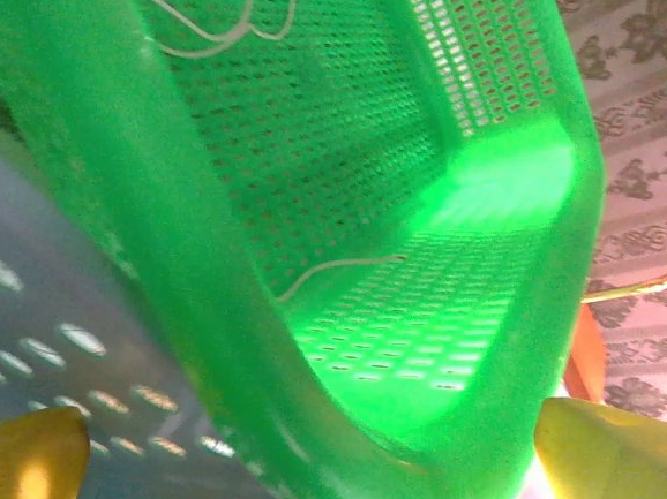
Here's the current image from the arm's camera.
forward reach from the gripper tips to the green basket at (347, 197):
16 cm
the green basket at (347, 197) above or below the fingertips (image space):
Above
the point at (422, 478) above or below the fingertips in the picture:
Below
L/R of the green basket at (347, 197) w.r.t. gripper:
Right
